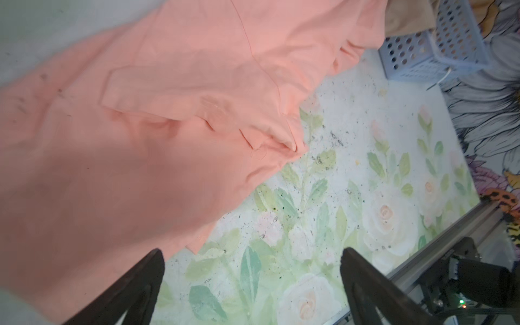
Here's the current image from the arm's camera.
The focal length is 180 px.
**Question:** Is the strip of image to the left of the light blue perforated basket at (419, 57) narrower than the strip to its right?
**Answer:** No.

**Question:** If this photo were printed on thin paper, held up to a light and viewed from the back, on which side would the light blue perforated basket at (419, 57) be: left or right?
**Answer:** Left.

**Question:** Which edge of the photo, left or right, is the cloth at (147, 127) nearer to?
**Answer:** Left.

